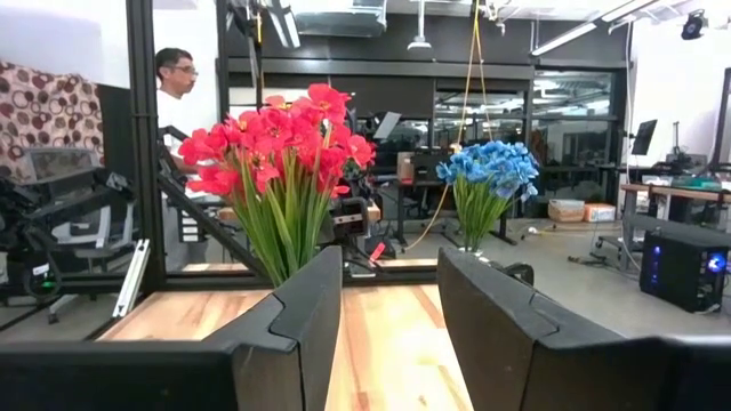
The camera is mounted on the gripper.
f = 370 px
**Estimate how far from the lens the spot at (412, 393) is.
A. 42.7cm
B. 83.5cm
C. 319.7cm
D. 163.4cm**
A.

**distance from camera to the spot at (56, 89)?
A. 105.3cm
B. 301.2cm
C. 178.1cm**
B.

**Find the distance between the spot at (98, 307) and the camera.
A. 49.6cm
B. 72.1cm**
B.

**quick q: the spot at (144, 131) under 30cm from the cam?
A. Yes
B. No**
B.

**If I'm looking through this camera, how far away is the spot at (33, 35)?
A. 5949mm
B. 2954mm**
B.

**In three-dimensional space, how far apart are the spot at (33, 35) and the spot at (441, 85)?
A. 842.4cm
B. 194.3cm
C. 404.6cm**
C.

